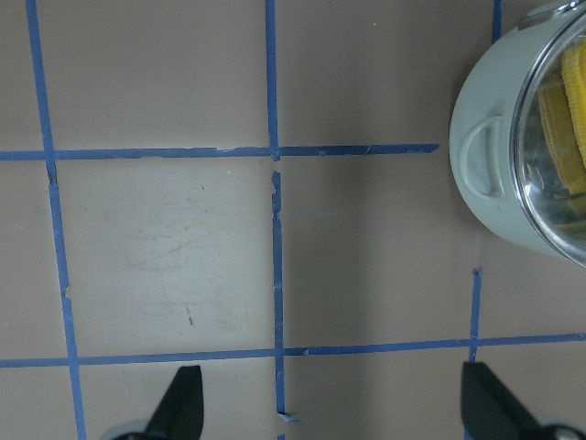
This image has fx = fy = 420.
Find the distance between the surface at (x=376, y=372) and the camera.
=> 20.6 inches
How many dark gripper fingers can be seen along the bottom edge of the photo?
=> Two fingers
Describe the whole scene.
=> A plain grey surface is divided into sections by straight blue lines. A pale, rounded container with a clear top sits at the upper right, partly cut off, with something yellow and textured visible through it. Two dark gripper fingers reach in from the bottom corners.
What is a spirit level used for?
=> It is used to check whether a surface is perfectly horizontal or vertical.
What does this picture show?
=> It shows a flat grey surface marked with a grid of blue lines, with a pale rounded container partly in view and a gripper's dark fingers at the edge.
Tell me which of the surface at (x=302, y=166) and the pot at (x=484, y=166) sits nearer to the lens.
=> the pot at (x=484, y=166)
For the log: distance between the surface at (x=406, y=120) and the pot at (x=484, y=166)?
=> 4.5 inches
